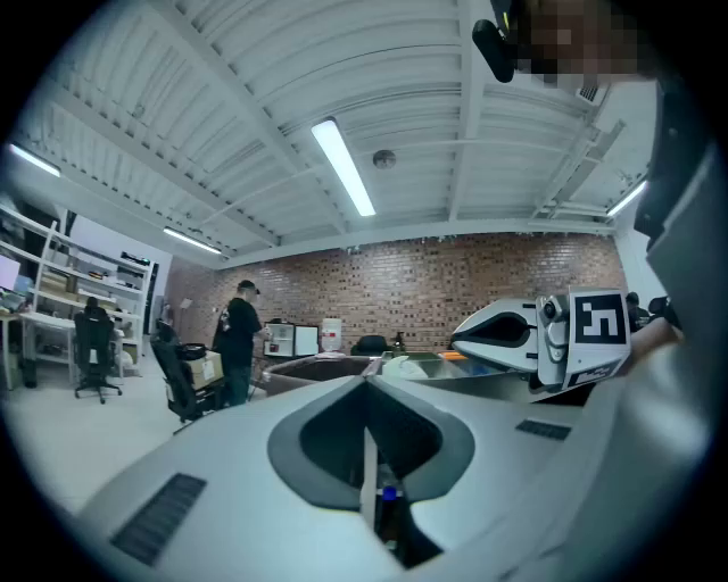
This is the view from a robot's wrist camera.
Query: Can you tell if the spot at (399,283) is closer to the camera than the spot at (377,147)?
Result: No
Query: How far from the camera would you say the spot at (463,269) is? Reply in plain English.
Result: 7.8 ft.
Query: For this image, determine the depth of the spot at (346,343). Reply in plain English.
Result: Roughly 9.4 ft.
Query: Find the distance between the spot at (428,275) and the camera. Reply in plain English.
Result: It's roughly 8.5 ft from the lens.
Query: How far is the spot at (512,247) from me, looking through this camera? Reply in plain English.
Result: The camera is 7.1 ft from the spot at (512,247).
